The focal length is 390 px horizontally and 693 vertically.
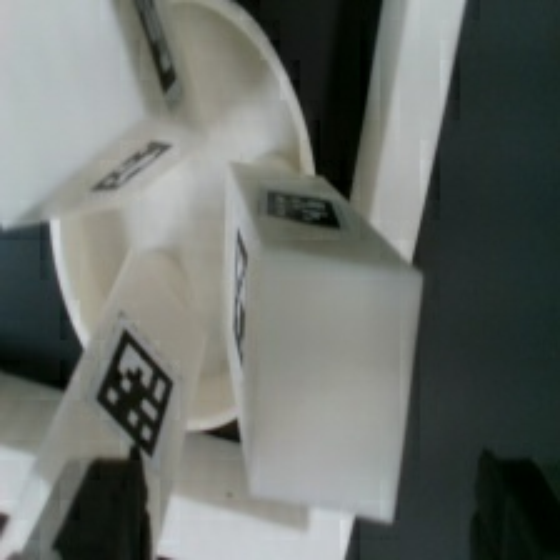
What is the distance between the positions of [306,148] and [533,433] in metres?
0.17

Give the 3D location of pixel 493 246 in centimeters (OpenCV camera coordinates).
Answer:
(10.3, -0.8, 19.5)

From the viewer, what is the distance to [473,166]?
0.19 m

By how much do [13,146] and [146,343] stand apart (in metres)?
0.06

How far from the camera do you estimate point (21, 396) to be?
187 millimetres

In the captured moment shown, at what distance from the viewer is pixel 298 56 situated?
16.9 cm

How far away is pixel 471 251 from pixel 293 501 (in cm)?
13.9

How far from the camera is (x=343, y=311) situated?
8.7 centimetres

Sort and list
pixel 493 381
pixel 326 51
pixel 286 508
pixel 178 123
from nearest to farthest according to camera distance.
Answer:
pixel 178 123, pixel 326 51, pixel 286 508, pixel 493 381

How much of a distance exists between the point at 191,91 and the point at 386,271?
0.08m

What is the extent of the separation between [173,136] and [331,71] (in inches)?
3.30

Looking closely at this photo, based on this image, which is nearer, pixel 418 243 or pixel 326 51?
pixel 326 51

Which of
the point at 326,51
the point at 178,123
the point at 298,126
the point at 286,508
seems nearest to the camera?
the point at 178,123

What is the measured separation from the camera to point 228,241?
0.467ft

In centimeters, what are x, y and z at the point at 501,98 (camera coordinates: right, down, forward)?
(9.8, -4.5, 18.0)

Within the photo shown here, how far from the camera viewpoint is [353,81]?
0.567ft

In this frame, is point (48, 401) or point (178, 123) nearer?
point (178, 123)

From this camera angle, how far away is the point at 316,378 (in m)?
0.09

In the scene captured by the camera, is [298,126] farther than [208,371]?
No

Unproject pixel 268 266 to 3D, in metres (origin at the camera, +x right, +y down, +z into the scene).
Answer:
(-0.003, -0.001, 0.084)

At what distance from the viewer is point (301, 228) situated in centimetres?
10.0

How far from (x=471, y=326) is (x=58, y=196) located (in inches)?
7.39

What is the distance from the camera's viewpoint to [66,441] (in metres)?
0.11
